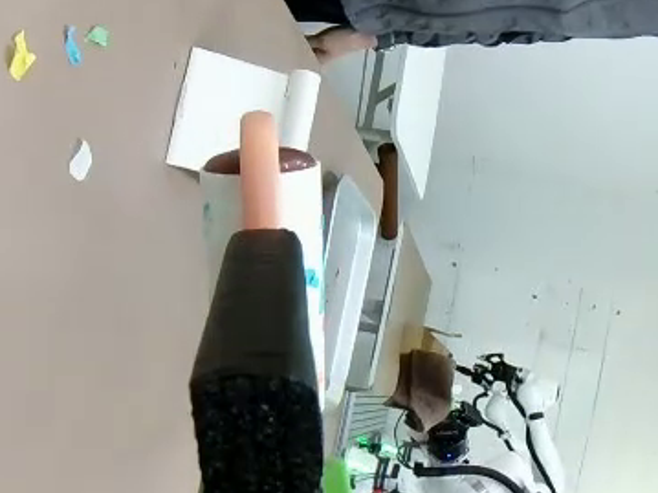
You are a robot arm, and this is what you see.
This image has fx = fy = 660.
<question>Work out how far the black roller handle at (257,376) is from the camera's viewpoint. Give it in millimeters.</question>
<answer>Estimated at 88 mm.</answer>
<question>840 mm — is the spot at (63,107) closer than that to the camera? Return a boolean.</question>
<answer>True</answer>
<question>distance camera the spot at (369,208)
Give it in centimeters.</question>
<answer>It's 115.6 cm away.</answer>
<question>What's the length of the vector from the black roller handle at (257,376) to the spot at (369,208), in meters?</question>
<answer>About 1.074 m, straight-line.</answer>
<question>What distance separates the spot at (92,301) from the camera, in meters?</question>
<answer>0.443 m or so.</answer>
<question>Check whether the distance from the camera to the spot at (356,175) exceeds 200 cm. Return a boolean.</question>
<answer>False</answer>
